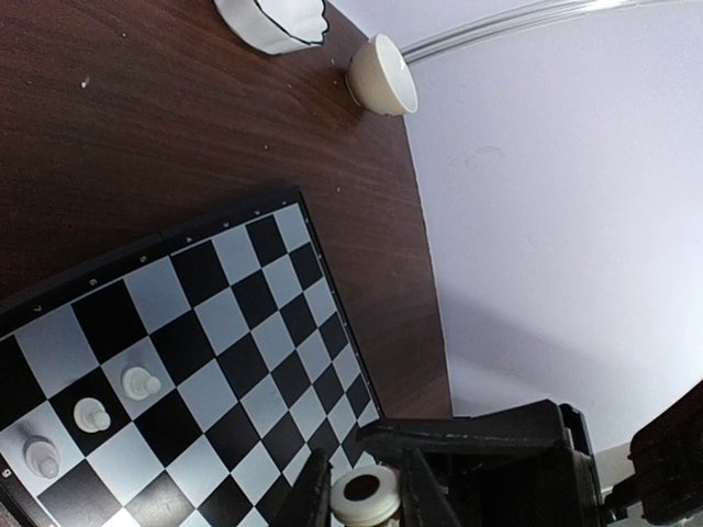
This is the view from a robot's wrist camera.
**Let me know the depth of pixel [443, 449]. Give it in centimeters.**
roughly 11.1 cm

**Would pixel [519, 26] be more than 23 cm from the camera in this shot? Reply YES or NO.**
YES

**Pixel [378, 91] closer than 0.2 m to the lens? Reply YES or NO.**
NO

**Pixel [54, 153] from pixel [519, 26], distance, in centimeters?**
roughly 73.0 cm

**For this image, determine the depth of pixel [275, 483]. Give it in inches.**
roughly 8.5 in

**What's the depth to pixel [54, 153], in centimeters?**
roughly 14.1 cm

